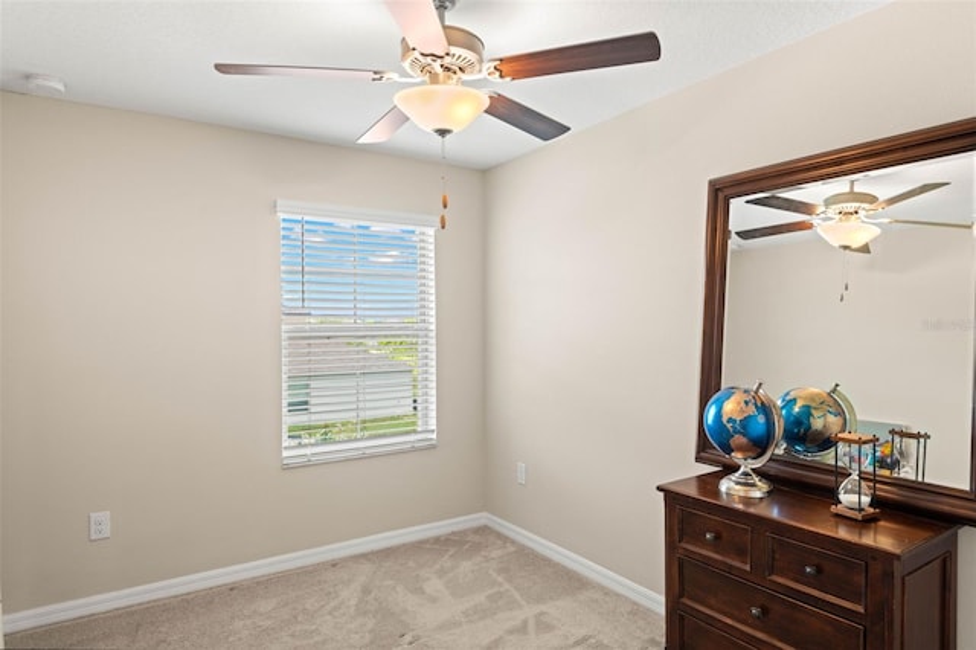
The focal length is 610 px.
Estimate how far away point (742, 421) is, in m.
2.13
